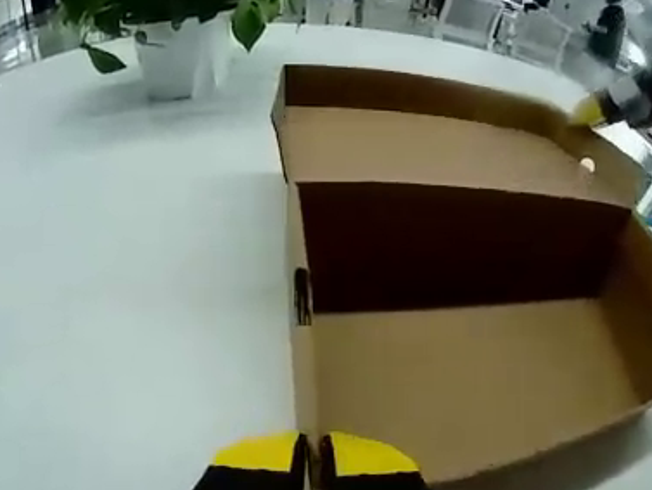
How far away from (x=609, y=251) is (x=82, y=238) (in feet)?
1.552

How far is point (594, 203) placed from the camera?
227mm

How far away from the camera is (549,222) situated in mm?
231

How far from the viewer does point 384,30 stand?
2616 mm

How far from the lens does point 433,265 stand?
0.790 ft

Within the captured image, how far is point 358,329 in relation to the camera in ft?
0.773

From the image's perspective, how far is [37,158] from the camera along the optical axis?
0.368 m

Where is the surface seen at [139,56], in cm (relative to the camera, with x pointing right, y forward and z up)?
(-26.4, 42.4, 27.5)

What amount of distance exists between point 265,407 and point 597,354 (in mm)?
261

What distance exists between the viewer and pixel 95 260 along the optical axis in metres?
0.260

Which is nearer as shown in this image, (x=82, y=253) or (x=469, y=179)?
(x=469, y=179)

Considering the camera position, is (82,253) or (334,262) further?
(82,253)

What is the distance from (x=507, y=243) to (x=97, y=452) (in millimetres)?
302

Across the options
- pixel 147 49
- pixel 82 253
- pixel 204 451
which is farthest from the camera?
pixel 147 49

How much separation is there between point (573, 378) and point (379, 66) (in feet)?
2.053

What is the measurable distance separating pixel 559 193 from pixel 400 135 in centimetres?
13.2

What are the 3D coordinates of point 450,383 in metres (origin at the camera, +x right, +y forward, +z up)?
(0.080, 0.210, -0.087)

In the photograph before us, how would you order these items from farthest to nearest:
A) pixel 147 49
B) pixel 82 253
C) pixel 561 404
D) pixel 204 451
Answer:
pixel 147 49 → pixel 82 253 → pixel 561 404 → pixel 204 451

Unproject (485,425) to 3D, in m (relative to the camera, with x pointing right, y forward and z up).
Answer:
(0.099, 0.189, -0.108)

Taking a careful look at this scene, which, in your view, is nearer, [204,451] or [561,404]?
[204,451]

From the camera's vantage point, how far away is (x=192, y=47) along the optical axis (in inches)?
16.46

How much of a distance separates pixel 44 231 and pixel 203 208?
16.9 centimetres

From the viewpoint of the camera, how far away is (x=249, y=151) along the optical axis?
1.263 ft
